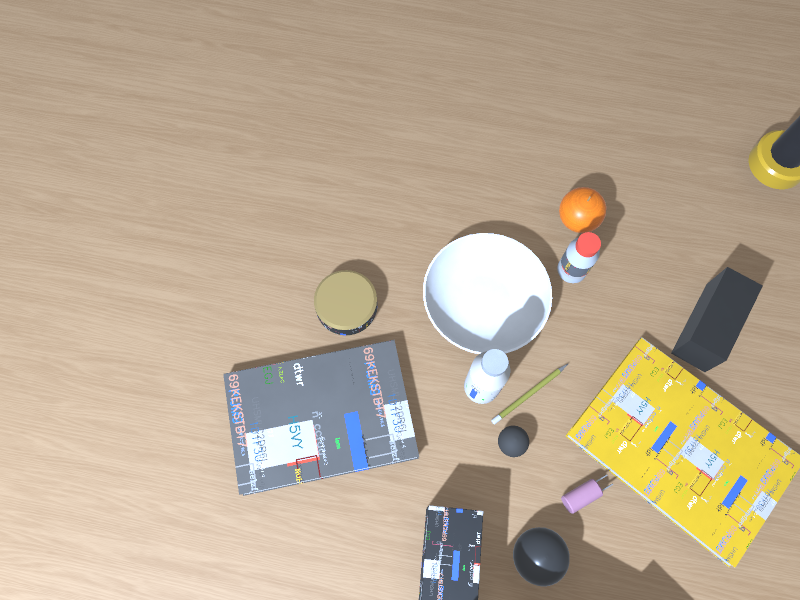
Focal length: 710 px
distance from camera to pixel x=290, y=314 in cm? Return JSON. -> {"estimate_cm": 97.8}
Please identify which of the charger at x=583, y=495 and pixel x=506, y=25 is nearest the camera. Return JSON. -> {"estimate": "charger at x=583, y=495"}
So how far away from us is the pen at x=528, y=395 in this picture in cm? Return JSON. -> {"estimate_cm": 93.6}
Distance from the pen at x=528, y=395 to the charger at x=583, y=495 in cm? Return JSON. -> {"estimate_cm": 14.2}
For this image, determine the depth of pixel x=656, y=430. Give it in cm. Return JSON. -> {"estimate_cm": 91.2}
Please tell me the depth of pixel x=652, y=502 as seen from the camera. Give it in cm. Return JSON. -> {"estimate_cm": 89.1}
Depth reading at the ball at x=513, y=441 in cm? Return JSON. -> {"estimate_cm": 88.5}
